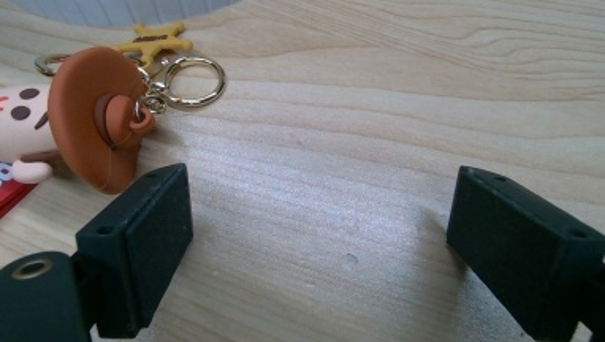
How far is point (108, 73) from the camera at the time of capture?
94 millimetres

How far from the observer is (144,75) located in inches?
4.69

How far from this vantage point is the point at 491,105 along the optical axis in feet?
0.418

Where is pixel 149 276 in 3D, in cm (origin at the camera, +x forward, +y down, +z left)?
(6.7, 2.1, 3.0)

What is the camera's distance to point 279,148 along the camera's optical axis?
116 millimetres

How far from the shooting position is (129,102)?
9.4 centimetres

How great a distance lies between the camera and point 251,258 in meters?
0.098

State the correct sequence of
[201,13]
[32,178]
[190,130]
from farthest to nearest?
[201,13], [190,130], [32,178]

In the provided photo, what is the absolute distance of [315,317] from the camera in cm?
9.2

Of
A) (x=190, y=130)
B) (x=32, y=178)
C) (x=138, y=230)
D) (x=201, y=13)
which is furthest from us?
(x=201, y=13)

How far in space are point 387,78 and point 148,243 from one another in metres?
0.103

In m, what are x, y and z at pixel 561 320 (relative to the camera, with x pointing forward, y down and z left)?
(0.064, 0.027, -0.047)

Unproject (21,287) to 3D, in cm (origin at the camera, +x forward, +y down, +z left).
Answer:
(5.0, 1.8, 4.3)

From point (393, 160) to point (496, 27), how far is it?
0.084 metres

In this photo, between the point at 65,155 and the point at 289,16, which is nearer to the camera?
the point at 65,155

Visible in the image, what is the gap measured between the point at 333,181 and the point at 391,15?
85 mm

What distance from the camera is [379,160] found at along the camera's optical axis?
11.5 cm

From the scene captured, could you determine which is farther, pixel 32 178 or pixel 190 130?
pixel 190 130

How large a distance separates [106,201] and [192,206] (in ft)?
0.089

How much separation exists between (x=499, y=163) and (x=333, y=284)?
0.227 ft

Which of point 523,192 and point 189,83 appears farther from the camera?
point 189,83

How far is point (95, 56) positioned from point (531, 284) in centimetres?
11.4

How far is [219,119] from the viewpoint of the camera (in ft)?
0.396
